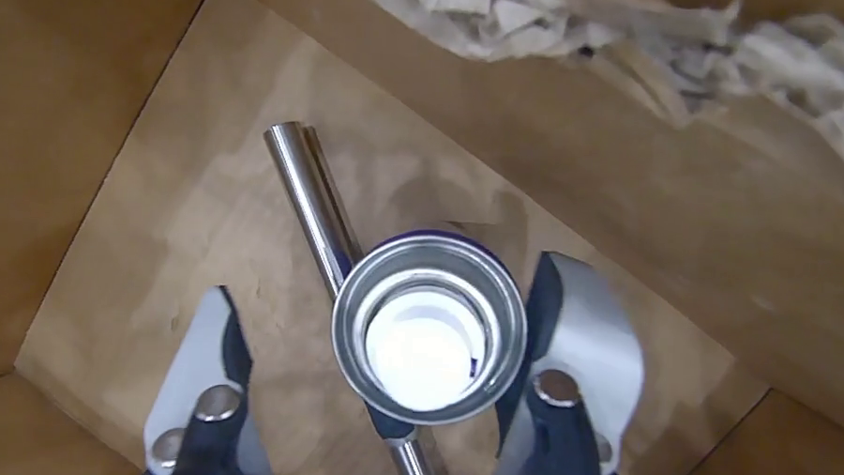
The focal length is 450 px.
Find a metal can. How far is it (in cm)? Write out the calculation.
Location: (427, 329)
Endpoints: (331, 328), (525, 328)
Apparent span = 525 - 331 = 194 px
True span: about 4.1 cm
Distance from the camera = focal length * true span / apparent span = 450 * 4.1 / 194 = 9.5 cm
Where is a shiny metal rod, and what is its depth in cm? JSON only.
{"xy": [293, 147], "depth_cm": 17.8}
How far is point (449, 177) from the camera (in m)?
0.19
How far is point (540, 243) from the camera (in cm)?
19.0
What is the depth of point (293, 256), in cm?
20.1
